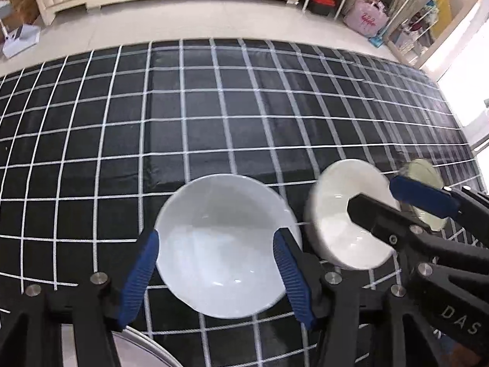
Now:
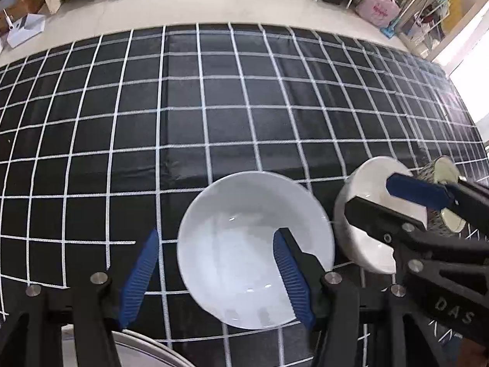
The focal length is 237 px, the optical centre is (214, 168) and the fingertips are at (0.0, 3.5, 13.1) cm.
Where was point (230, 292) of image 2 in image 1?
[206, 287]
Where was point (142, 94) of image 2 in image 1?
[128, 106]
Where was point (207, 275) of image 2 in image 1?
[185, 271]
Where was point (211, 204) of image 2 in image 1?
[186, 204]
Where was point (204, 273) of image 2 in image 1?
[182, 269]
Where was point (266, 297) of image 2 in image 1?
[239, 291]
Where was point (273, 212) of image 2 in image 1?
[246, 213]
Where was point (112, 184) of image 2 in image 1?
[100, 188]
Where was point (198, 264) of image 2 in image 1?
[175, 260]
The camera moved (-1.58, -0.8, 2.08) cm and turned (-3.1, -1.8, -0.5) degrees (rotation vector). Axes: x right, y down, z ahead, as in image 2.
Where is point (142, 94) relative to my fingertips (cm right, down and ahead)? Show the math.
Match in image 1: (128, 106)
Lens distortion: small
Corrected for the turn = (128, 106) rotated by (3.1, 1.8, 0.5) degrees = (136, 92)
Disparity in x = 136 - 142 = -6 px, too small to triangulate
Depth by eye ≈ 26.1 cm
Right of the camera ≈ -8.5 cm
Down from the camera ≈ -8.8 cm
Offset = (right, down, depth) - fingertips = (-8.5, -8.8, 26.1) - (0.0, 3.5, 13.1) = (-8.5, -12.3, 13.0) cm
Between the fingers? no
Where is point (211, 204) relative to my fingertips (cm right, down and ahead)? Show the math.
Match in image 1: (186, 204)
Lens distortion: small
Corrected for the turn = (186, 204) rotated by (3.1, 1.8, 0.5) degrees = (193, 191)
Disparity in x = 193 - 211 = -18 px
Pixels from centre = 193 - 214 = -21 px
Depth = (focal length * move right - pixels from centre * move ahead) / disparity = (237 * (-1.58) - (-21) * 2.08) / (-18) = (-374.46 - (-43.68)) / (-18) = -330.78 / (-18) = 18.4 cm
Right of the camera = (x - centre x) * depth / focal length = (211 - 214) * 18.4 / 237 = -0.2 cm
Down from the camera = (y - centre y) * depth / focal length = (204 - 168) * 18.4 / 237 = 2.8 cm
Offset = (right, down, depth) - fingertips = (-0.2, 2.8, 18.4) - (0.0, 3.5, 13.1) = (-0.2, -0.7, 5.3) cm
Between the fingers? no
